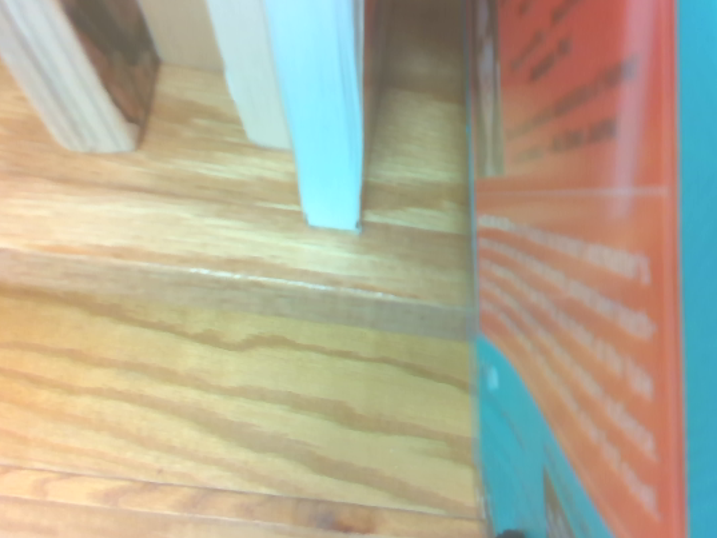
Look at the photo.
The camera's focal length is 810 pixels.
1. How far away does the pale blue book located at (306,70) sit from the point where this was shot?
roughly 137 millimetres
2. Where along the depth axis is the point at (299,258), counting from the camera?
roughly 182 millimetres
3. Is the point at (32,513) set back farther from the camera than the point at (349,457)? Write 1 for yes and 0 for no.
1
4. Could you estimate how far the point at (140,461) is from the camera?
roughly 488 millimetres
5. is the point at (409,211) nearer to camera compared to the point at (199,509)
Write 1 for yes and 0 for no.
1
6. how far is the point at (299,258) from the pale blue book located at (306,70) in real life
roughly 55 millimetres
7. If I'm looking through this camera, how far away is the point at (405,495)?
roughly 492 millimetres
